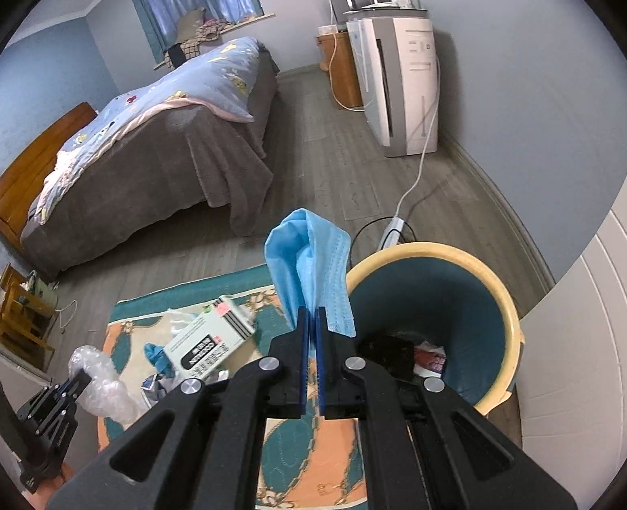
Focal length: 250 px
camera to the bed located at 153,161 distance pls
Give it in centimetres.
The bed located at 153,161 is at a depth of 64 centimetres.
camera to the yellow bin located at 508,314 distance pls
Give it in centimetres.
The yellow bin located at 508,314 is at a depth of 24 centimetres.
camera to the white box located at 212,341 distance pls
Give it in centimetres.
The white box located at 212,341 is at a depth of 31 centimetres.
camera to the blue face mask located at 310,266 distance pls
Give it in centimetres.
The blue face mask located at 310,266 is at a depth of 13 centimetres.
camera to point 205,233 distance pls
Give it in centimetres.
Point 205,233 is at a depth of 90 centimetres.
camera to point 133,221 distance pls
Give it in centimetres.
Point 133,221 is at a depth of 81 centimetres.
